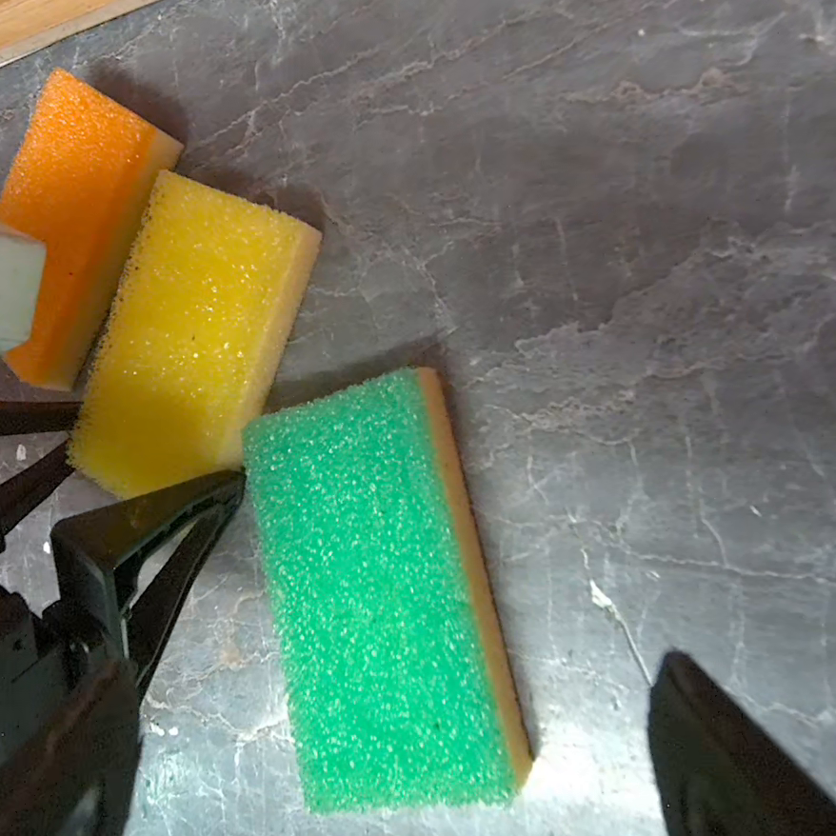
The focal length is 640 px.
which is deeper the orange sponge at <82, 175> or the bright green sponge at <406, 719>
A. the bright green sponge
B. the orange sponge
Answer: B. the orange sponge
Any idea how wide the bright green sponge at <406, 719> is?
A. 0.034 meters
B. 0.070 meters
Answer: B. 0.070 meters
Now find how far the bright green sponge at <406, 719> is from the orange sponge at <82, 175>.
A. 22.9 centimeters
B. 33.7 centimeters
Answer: A. 22.9 centimeters
